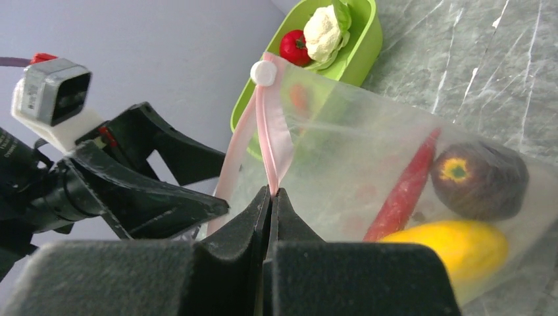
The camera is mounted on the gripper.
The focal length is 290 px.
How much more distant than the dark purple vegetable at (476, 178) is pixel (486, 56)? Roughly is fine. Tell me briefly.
About 105 millimeters.

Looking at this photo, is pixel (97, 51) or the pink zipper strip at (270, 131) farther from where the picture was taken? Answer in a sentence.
Pixel (97, 51) is further away.

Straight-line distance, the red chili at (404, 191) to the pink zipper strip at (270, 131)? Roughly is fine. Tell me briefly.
Looks like 167 millimeters.

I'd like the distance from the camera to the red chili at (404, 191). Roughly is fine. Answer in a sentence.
I'd say 278 millimeters.

